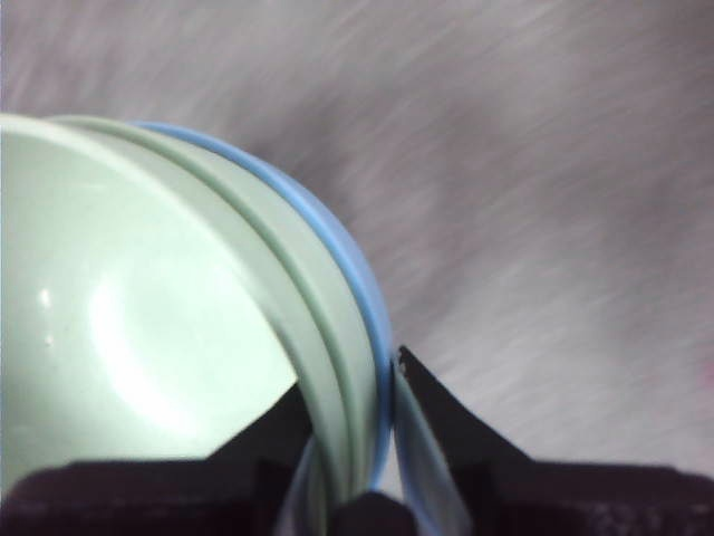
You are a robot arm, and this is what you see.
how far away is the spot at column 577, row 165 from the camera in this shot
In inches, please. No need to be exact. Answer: ~8 in
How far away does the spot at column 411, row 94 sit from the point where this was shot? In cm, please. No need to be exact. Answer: ~22 cm
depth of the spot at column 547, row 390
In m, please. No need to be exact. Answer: ~0.20 m
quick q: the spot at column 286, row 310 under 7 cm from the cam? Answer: no
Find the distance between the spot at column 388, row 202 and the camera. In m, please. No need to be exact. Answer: ~0.22 m
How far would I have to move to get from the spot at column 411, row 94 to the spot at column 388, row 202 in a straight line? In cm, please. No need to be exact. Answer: ~5 cm
